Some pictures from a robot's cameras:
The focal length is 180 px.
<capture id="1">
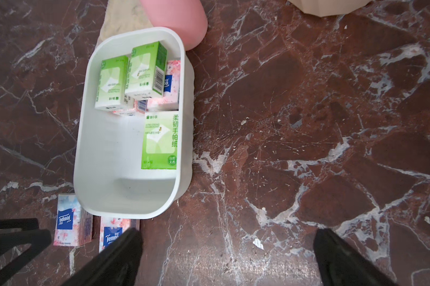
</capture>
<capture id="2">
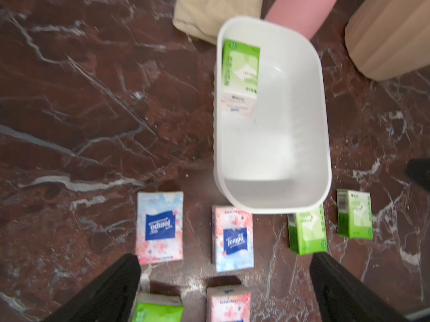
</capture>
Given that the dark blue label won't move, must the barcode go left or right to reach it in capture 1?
left
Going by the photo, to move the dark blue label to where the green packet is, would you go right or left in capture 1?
right
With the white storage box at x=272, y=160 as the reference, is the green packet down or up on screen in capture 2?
down
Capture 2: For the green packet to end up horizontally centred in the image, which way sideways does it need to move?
left
